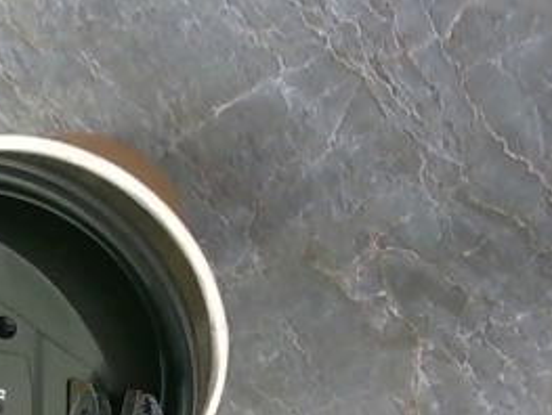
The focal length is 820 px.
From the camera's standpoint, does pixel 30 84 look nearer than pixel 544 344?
Yes

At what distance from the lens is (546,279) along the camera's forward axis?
27.1 centimetres

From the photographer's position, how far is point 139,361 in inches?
5.96

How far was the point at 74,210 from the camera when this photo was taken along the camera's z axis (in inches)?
5.89

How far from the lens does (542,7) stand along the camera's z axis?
9.87 inches

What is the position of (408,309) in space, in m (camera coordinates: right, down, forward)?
(0.041, 0.033, 0.270)

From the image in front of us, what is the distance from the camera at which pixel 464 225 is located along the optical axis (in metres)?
0.265

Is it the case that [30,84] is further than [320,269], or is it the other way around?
[320,269]

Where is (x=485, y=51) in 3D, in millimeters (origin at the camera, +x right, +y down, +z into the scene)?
(58, -43, 252)

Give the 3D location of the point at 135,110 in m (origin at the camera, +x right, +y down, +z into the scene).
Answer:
(-0.043, -0.029, 0.248)

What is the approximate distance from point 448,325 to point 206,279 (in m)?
0.123

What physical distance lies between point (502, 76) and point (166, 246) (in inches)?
5.21

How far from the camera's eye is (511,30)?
252mm

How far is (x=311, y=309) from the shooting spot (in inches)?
10.55

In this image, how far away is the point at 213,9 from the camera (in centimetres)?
24.4

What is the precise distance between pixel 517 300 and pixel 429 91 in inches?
2.86

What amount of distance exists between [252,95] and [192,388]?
11.3cm

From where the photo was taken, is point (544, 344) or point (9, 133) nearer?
point (9, 133)

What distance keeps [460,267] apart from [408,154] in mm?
40

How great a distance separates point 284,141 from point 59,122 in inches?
2.68

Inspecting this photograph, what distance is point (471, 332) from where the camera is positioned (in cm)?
27.3
